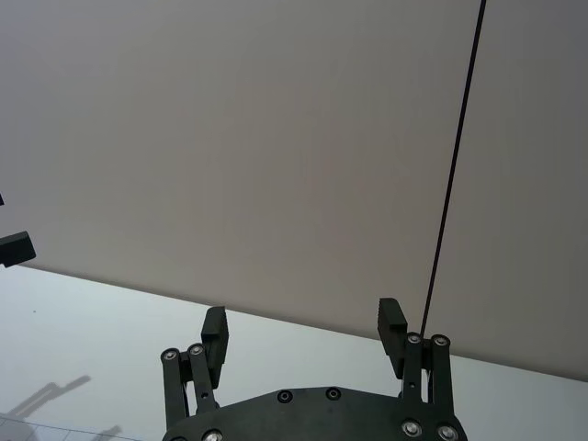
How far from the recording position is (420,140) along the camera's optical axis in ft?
1.14

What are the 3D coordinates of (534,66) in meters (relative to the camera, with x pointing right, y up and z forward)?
(0.201, 0.128, 0.298)

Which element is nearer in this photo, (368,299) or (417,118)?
(417,118)

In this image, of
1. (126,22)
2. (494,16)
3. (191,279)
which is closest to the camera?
(494,16)

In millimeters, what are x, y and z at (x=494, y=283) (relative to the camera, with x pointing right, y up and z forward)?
(214, -66, 380)

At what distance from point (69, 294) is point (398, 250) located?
458mm

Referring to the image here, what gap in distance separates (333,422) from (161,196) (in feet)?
1.39

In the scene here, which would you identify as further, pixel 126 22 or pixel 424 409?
pixel 126 22

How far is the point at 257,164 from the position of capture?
41.0 cm

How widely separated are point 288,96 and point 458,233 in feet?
0.74

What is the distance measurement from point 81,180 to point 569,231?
1.909 ft

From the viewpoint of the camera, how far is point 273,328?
0.46 meters

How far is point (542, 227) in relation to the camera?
0.34 meters

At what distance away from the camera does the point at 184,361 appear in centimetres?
13.7

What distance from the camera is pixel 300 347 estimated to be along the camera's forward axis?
1.410 feet

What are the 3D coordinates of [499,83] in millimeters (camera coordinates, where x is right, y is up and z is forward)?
(179, 119, 310)

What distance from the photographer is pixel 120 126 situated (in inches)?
17.53

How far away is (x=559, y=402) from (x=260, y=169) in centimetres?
39.3

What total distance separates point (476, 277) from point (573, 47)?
0.22m

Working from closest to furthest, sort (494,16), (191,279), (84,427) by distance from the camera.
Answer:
(494,16) → (84,427) → (191,279)

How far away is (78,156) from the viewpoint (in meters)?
0.49

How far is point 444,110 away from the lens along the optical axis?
33.1 centimetres

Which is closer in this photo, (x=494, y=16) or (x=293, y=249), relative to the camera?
(x=494, y=16)
